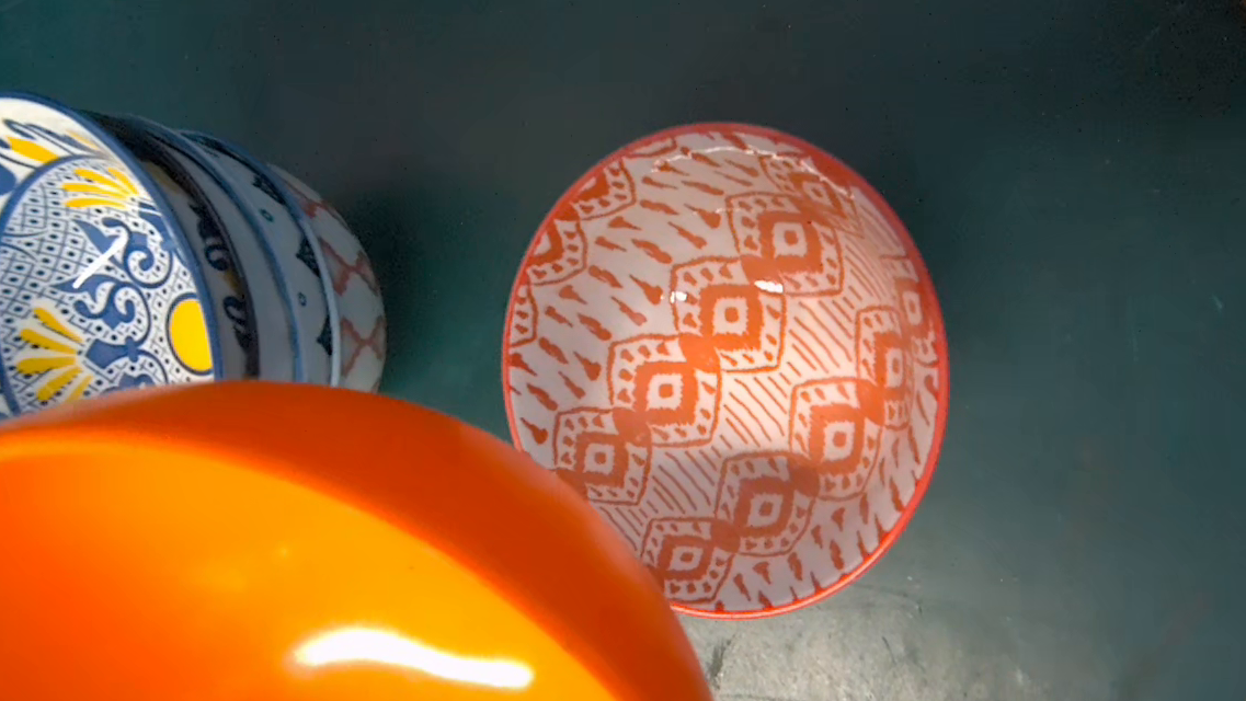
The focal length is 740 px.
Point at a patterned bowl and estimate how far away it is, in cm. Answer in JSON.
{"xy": [722, 312], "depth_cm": 21.5}
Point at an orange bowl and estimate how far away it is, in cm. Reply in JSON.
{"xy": [262, 696], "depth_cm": 12.8}
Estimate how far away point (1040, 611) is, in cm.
22.4
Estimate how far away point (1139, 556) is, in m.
0.214
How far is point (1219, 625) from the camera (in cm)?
20.9
